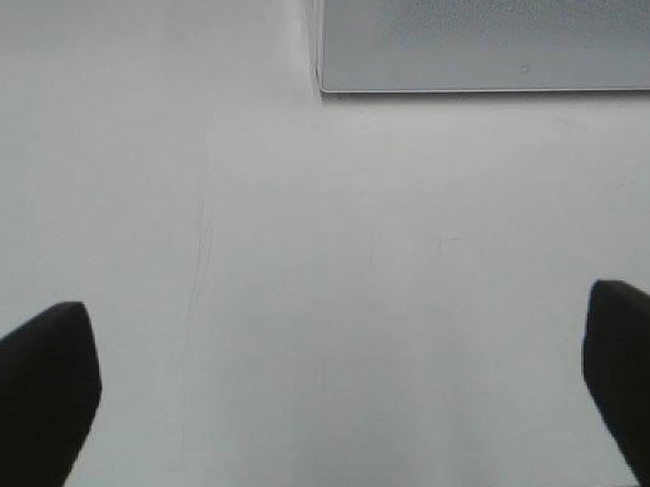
> What depth does the camera see the microwave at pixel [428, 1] at? (in millimeters)
I'd estimate 498 mm.
> how far left-right is the microwave relative to the hand
(in millimeters)
Should be 74 mm right.
> How big a vertical shift, in the gripper's own frame, aims the gripper at the microwave? (in millimeters)
That's 33 mm up, gripper frame.
